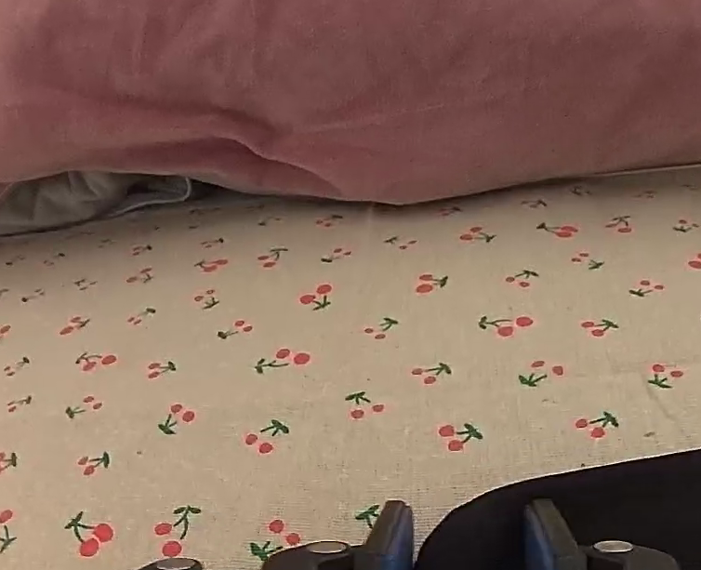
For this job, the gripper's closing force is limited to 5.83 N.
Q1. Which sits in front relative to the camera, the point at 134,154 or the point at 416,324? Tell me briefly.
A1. Should be the point at 416,324.

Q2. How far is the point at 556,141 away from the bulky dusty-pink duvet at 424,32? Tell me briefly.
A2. It comes to 8 cm.

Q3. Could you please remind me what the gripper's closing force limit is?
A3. 5.83 N

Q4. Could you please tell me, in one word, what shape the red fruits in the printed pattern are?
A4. Round

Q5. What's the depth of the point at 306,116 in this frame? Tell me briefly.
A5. That's 31 cm.

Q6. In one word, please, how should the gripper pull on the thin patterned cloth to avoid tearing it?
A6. Gently

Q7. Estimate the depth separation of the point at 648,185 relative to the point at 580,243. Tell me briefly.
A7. Just about 4 cm.

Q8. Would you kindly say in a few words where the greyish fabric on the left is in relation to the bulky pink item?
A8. Under its left end

